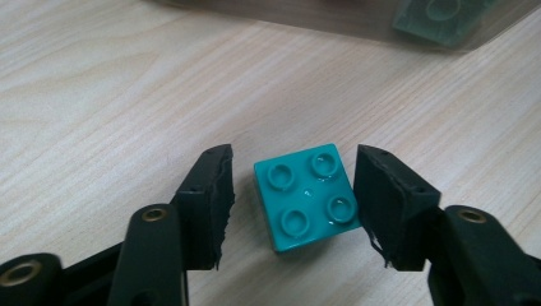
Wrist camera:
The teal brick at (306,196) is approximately 31 mm in width.
